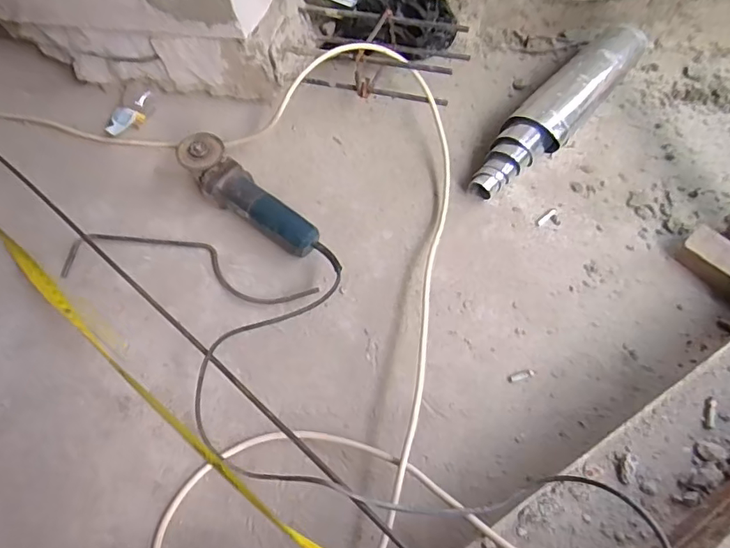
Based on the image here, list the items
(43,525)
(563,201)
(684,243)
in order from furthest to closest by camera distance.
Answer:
1. (563,201)
2. (684,243)
3. (43,525)

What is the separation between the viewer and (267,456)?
0.642m

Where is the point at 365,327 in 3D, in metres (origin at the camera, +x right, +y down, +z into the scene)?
(0.000, 0.078, 0.729)

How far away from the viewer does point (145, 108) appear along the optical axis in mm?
914

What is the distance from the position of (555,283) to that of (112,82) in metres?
0.864

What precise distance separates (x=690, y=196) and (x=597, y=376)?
0.357m

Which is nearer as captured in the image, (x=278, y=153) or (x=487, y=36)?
(x=278, y=153)

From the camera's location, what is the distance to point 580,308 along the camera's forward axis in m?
0.725

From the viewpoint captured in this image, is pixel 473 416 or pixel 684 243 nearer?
pixel 473 416

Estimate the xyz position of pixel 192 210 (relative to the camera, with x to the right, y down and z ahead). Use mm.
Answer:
(-288, -106, 835)

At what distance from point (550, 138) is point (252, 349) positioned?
1.904 ft

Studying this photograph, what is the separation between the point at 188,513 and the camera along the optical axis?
613 millimetres

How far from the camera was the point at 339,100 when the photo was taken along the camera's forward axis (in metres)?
0.944

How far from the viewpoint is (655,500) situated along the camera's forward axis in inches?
21.89

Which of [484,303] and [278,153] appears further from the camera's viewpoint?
[278,153]

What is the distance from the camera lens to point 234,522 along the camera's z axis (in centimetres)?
61.0

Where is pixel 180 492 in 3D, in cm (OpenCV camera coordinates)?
(-23.1, 27.3, 62.3)

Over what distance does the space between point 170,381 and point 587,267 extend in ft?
2.081

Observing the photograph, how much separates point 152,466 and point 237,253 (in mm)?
330

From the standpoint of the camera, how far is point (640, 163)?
83.4 cm

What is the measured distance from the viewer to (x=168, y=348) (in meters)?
0.727

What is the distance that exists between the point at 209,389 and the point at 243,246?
0.232 metres

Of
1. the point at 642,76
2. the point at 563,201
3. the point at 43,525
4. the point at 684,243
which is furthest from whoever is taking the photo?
the point at 642,76
